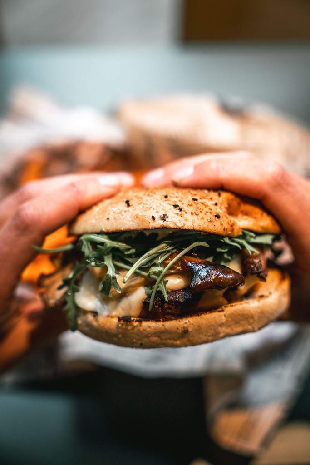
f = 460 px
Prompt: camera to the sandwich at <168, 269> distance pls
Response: Roughly 24.2 centimetres from the viewpoint.

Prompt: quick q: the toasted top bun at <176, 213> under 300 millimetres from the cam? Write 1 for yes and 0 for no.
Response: 1

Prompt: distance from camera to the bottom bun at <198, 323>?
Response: 23.9 centimetres, roughly.

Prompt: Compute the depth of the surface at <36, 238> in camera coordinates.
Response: Roughly 27.9 centimetres.

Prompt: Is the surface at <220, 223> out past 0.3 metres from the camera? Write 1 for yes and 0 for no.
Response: 0

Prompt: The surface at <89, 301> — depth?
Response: I'd say 25.6 centimetres.

